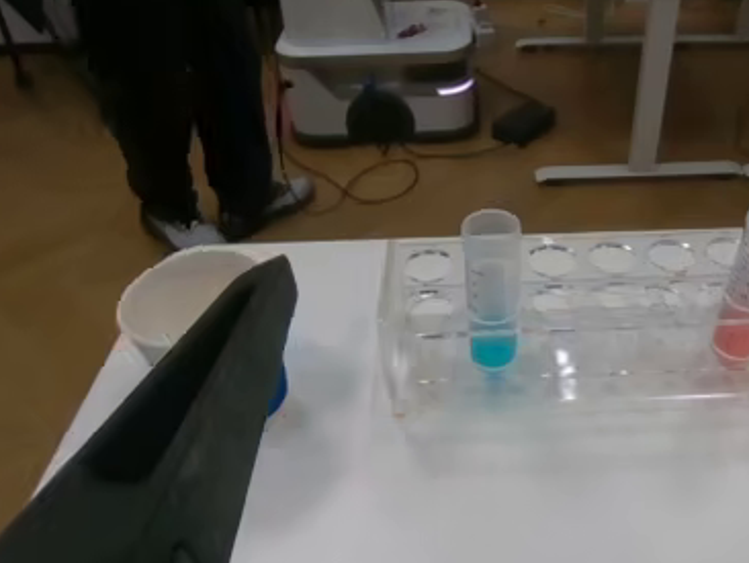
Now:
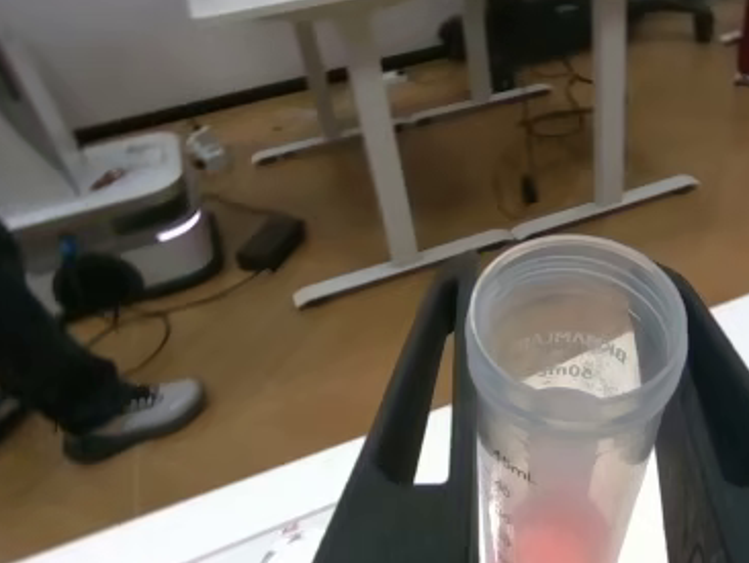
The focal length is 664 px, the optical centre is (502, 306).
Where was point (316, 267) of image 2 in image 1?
[556, 152]
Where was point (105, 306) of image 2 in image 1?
[382, 139]
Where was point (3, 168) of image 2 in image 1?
[340, 3]
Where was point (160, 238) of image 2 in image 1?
[439, 93]
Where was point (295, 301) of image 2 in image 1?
[536, 177]
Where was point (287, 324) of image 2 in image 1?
[524, 194]
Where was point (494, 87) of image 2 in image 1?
out of view
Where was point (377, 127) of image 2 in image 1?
[659, 38]
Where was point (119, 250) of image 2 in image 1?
[404, 94]
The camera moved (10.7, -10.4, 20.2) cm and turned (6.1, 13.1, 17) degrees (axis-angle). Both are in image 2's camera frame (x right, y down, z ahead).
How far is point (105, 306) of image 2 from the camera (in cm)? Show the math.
In image 1: (382, 139)
Lens distortion: small
Corrected for the turn = (382, 139) rotated by (-6.1, -13.1, -17) degrees = (184, 270)
Disparity in x = 184 - 105 = 79 px
Pixels from centre = 184 - 502 = -318 px
Depth = (focal length * move right - pixels from centre * move ahead) / disparity = (664 * 10.7 - (-318) * 20.2) / 79 = (7104.8 - (-6423.6)) / 79 = 13528.4 / 79 = 171.2 cm
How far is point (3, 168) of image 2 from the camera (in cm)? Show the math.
In image 1: (340, 3)
Lens distortion: too large to triangulate
Depth by eye ≈ 151.1 cm
